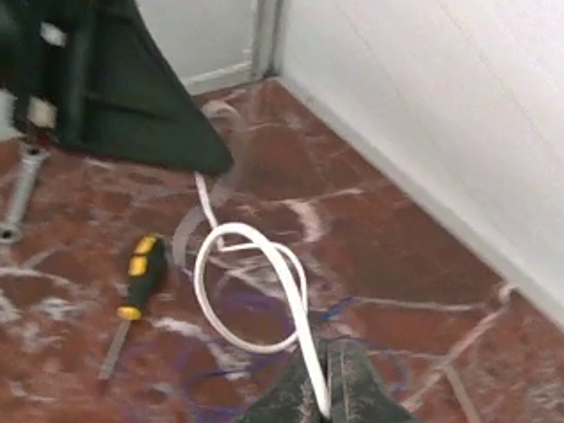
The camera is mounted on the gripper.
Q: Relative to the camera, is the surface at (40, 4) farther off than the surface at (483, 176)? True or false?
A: False.
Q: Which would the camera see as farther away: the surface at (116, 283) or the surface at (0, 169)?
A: Seen from the camera, of the surface at (116, 283) and the surface at (0, 169) the further one is the surface at (0, 169).
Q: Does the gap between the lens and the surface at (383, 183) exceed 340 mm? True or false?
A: True.
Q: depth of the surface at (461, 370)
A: From where the picture was taken, the surface at (461, 370) is about 560 mm away.
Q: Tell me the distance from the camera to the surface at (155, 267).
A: The picture puts the surface at (155, 267) at a depth of 587 mm.
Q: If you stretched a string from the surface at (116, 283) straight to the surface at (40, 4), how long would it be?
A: The vector from the surface at (116, 283) to the surface at (40, 4) has a length of 335 mm.
